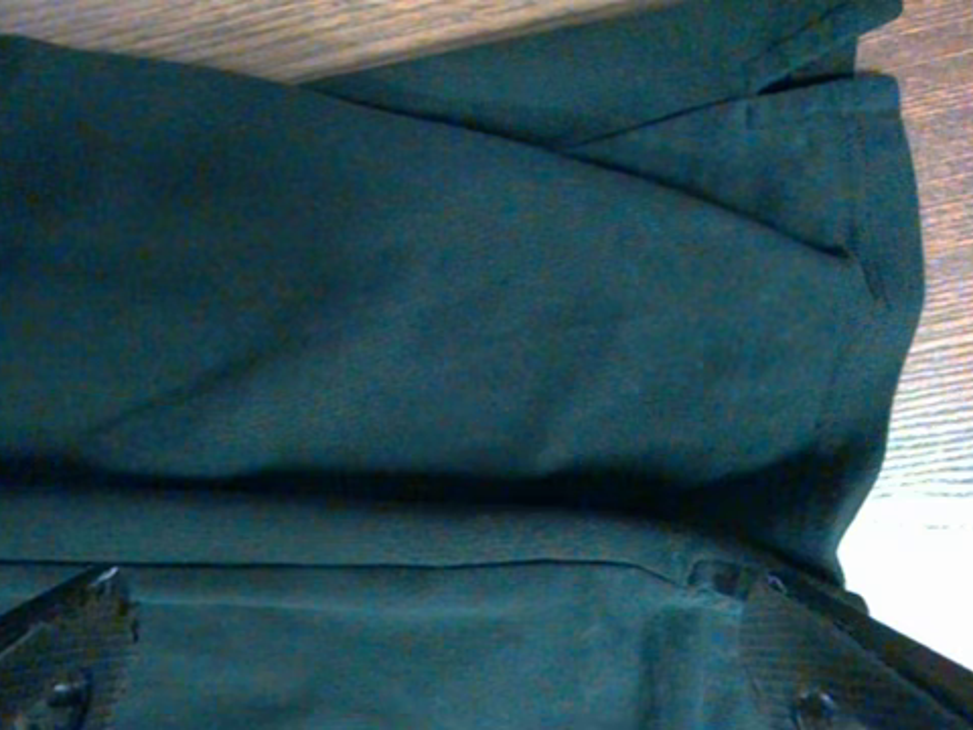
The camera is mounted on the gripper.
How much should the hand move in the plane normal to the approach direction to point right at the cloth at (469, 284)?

9 mm to the right, 8 mm up

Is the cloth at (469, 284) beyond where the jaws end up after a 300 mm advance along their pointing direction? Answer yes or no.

no

